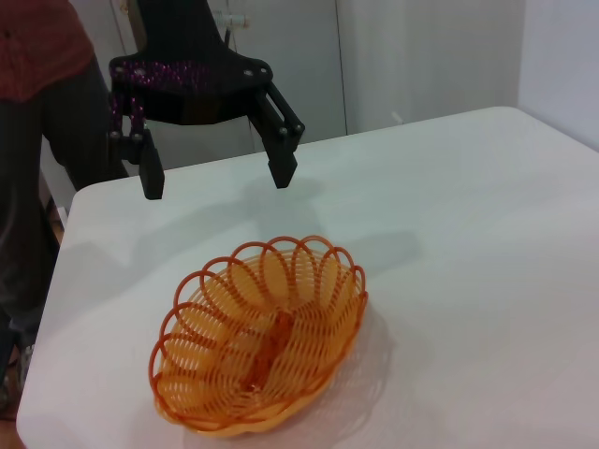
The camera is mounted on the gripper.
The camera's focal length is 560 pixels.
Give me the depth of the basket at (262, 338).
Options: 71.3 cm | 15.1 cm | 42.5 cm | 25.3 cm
42.5 cm
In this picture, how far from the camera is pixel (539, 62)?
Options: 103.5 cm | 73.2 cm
73.2 cm
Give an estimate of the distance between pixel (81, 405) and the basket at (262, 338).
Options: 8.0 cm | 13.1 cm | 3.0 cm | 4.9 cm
13.1 cm
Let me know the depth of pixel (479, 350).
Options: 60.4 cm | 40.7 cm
40.7 cm
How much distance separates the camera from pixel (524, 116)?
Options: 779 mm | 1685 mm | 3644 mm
779 mm
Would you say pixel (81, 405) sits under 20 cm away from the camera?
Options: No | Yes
No
